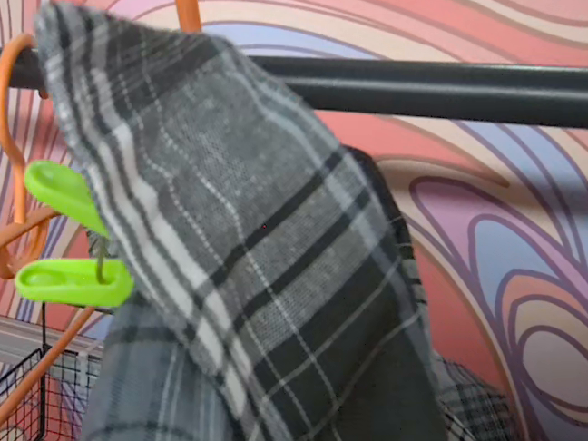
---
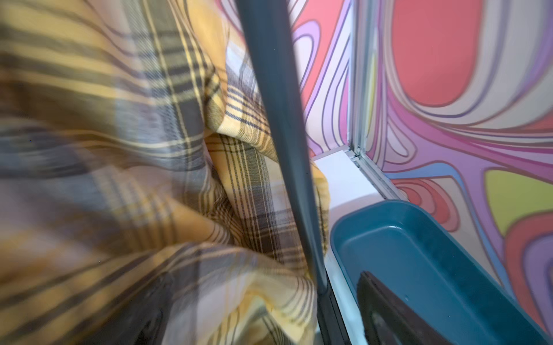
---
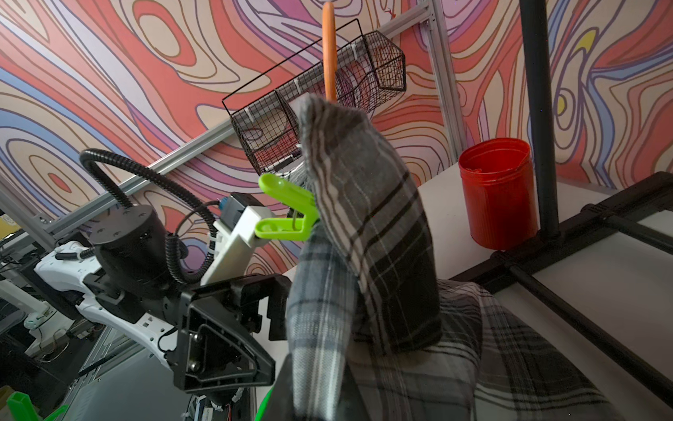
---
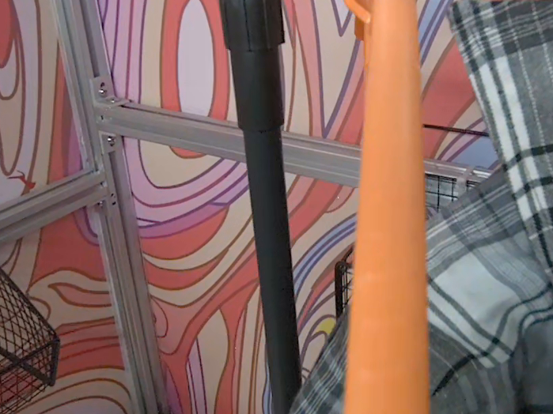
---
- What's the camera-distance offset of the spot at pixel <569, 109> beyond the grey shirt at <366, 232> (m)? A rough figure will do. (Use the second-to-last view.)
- The depth of the spot at pixel <569, 109> minus the depth of the grey shirt at <366, 232> comes out to 0.46m.
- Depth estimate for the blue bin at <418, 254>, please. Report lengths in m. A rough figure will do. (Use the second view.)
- Measured from the camera, the blue bin at <418, 254> is 0.34m away.
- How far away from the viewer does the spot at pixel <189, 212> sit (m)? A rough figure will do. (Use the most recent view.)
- Along the camera's viewing axis, the spot at pixel <189, 212> is 0.73m out.
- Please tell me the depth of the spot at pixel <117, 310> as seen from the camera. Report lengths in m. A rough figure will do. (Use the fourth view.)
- Seen from the camera, the spot at pixel <117, 310> lies at a depth of 0.83m.
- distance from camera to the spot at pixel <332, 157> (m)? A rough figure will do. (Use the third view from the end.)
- The camera is separated from the spot at pixel <332, 157> by 0.55m.
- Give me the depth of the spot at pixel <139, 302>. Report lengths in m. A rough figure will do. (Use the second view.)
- In camera coordinates, the spot at pixel <139, 302> has a depth of 0.07m.
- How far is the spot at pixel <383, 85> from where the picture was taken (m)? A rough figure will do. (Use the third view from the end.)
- From the lens, the spot at pixel <383, 85> is about 0.41m away.
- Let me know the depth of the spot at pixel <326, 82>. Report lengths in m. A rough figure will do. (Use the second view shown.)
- The photo places the spot at pixel <326, 82> at a depth of 0.46m.
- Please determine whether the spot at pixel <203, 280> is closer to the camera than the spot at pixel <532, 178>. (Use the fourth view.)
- nope
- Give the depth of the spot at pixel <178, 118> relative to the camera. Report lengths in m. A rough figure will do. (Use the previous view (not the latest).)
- Measured from the camera, the spot at pixel <178, 118> is 0.58m away.
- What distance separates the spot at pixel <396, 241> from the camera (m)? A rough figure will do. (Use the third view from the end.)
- From where the picture was taken, the spot at pixel <396, 241> is about 0.36m away.
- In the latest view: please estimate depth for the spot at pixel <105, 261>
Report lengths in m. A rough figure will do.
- Measured from the camera, the spot at pixel <105, 261> is 0.80m away.
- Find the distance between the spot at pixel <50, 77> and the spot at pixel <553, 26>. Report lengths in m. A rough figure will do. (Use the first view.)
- The actual distance between the spot at pixel <50, 77> and the spot at pixel <553, 26> is close to 0.46m.
